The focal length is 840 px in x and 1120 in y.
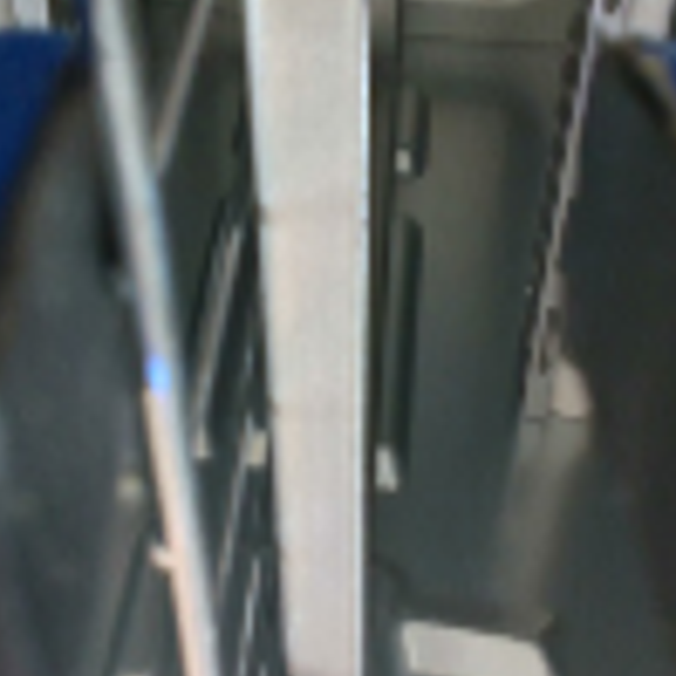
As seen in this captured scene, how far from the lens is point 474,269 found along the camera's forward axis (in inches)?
9.38

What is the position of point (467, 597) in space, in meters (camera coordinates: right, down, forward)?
(0.029, 0.043, 0.187)

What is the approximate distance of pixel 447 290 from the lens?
235mm

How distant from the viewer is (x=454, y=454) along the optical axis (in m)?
0.207

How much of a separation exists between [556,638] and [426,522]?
34mm

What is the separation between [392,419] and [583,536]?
0.163 ft

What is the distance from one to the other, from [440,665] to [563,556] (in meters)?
0.035

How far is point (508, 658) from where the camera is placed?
0.179 m

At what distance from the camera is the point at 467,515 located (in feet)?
0.648

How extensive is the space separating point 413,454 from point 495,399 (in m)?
0.025

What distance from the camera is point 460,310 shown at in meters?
0.231

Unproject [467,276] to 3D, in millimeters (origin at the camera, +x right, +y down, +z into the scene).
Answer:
(36, -13, 237)

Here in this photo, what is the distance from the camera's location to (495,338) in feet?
0.737

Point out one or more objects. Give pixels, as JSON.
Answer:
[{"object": "tray", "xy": [215, 378]}]

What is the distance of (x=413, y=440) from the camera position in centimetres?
20.9
